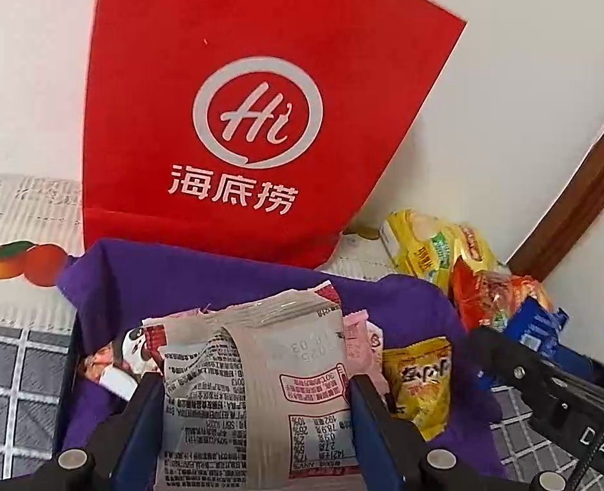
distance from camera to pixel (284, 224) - 32.0 cm
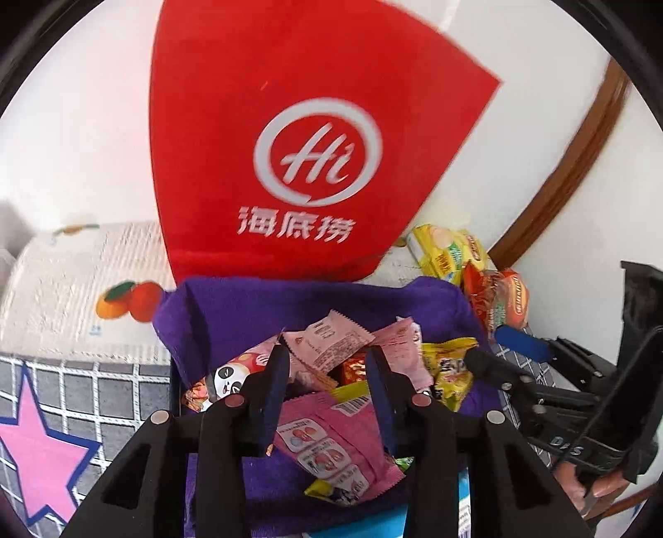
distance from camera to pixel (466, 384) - 21.4 cm
